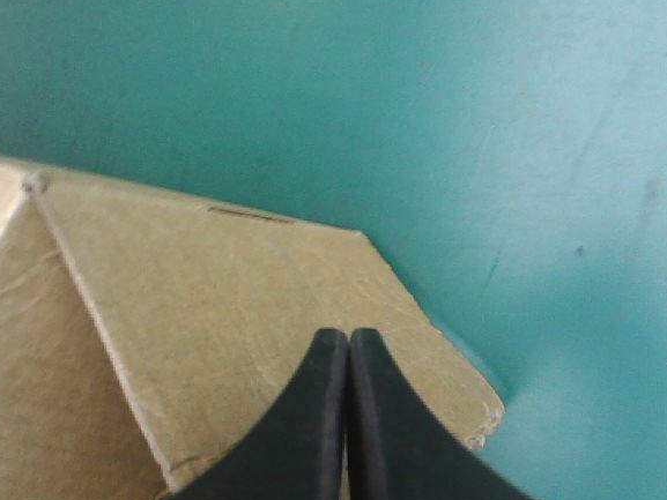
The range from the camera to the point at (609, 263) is 24.6 cm.
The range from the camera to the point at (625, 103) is 24.4 cm.
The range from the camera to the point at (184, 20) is 35.1 cm.
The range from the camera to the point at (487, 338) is 26.8 cm.
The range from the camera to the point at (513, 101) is 26.5 cm.
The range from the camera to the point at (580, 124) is 25.2 cm.
